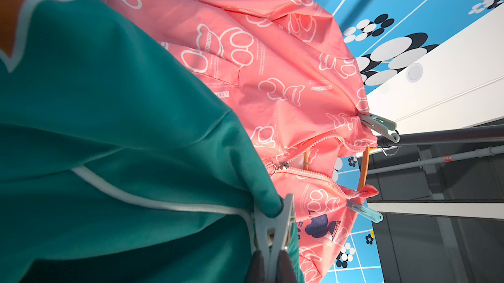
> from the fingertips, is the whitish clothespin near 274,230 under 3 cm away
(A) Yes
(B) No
A
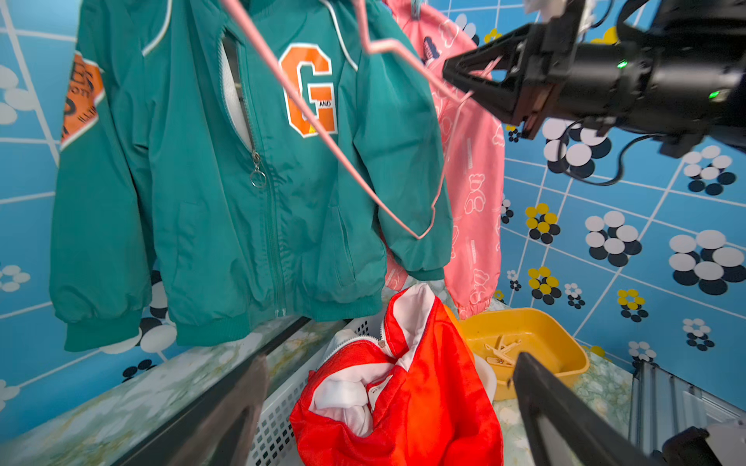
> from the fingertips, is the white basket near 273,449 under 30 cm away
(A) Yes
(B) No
B
